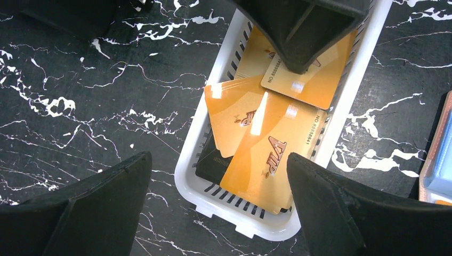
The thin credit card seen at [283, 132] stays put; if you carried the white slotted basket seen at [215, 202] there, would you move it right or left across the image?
right
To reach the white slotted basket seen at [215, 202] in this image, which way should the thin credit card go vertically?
down
